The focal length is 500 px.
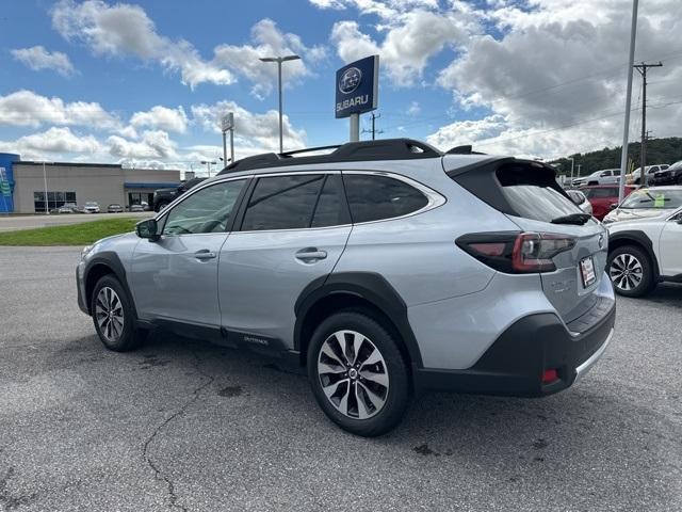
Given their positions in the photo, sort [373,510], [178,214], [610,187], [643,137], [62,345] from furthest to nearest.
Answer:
1. [643,137]
2. [610,187]
3. [62,345]
4. [178,214]
5. [373,510]

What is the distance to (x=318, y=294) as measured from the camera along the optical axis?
315cm

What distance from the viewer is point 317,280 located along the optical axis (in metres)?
3.16

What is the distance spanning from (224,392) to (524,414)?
221 centimetres

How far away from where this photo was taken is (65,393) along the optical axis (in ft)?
12.6

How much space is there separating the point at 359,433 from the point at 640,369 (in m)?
2.75

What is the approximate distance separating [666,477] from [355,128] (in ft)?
59.2

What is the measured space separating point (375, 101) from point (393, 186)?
54.5 ft

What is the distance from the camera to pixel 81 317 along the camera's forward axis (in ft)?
20.7

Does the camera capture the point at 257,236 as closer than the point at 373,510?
No

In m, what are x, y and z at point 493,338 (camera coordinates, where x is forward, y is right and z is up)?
(2.61, 0.80, -0.43)

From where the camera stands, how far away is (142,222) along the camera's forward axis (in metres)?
4.29

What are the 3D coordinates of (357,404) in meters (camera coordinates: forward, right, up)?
(3.12, 0.10, -0.93)

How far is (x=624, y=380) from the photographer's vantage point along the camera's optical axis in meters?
4.05

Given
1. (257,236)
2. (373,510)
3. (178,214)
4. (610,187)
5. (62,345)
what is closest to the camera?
(373,510)

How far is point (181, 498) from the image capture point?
2.51 meters

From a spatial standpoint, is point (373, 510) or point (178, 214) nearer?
point (373, 510)

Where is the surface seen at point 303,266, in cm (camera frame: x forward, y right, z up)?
(325, -25, -7)

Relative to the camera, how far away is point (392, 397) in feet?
9.61

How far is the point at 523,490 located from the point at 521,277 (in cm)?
109

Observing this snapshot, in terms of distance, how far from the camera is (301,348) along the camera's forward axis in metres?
3.38

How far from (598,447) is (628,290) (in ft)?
16.6

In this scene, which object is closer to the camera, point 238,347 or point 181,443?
point 181,443
